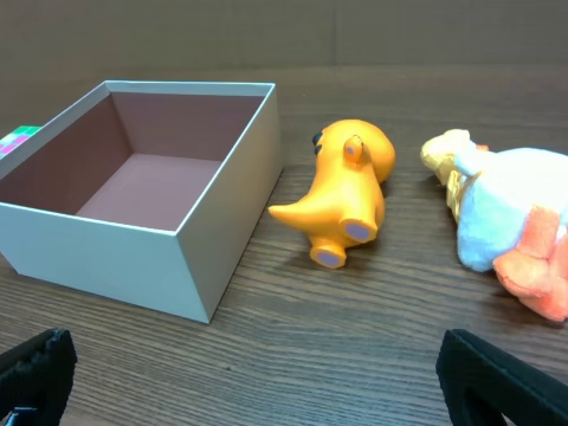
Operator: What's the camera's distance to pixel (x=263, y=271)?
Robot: 302 millimetres
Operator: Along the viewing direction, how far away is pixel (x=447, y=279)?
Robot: 284 millimetres
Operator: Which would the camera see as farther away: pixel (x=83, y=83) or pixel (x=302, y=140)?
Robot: Pixel (x=83, y=83)
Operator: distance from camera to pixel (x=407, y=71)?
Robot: 551 millimetres
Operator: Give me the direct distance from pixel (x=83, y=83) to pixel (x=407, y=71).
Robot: 532 millimetres
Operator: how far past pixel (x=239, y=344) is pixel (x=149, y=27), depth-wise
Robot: 354 millimetres
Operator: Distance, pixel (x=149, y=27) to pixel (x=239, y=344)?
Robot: 562 millimetres
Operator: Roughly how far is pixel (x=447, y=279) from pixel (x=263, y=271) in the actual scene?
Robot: 134 millimetres
